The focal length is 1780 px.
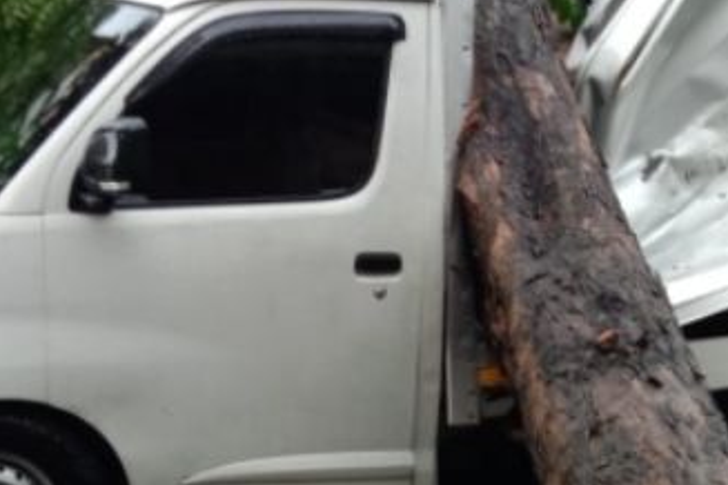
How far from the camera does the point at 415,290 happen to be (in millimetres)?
5445

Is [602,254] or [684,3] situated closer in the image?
[602,254]

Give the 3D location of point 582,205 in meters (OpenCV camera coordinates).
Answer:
(0.66, -0.11, 5.37)

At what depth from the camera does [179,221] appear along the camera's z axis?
5.32 metres

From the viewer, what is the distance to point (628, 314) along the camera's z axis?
4.94 m

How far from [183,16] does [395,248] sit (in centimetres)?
93

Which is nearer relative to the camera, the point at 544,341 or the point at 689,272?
the point at 544,341

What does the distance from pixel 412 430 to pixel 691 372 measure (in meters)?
1.05

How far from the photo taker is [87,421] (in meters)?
5.33

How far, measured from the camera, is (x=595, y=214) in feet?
17.6

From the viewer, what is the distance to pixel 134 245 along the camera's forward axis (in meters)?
5.30

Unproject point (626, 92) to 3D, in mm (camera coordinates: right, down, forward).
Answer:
(958, -550, 6463)

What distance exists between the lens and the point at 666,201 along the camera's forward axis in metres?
6.45

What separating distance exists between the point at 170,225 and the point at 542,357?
3.95 ft

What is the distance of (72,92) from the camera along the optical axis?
5.51m

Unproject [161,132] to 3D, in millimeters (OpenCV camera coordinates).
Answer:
(-598, -326, 5388)

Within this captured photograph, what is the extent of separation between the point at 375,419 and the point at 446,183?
76 cm

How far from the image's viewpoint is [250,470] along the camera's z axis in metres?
5.43

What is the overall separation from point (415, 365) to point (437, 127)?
2.41ft

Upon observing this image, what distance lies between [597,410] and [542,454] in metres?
0.22
